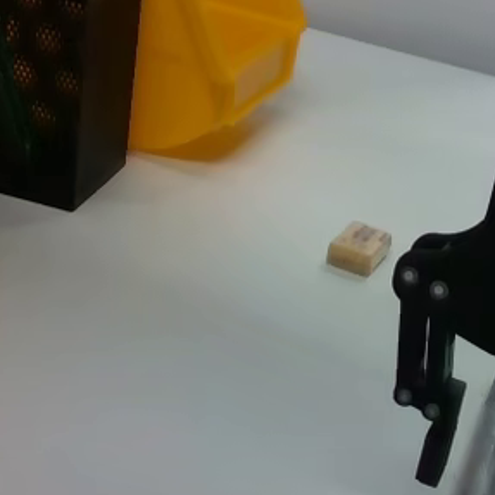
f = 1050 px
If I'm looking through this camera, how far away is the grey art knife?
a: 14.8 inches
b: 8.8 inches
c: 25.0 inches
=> a
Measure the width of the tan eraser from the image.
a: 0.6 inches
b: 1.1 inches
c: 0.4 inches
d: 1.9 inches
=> b
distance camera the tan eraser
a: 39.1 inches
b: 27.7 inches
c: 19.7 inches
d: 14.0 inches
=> c
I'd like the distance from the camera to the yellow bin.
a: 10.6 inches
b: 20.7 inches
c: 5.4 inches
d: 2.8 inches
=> b
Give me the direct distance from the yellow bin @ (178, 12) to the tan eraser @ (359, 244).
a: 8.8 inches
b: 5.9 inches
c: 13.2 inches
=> b
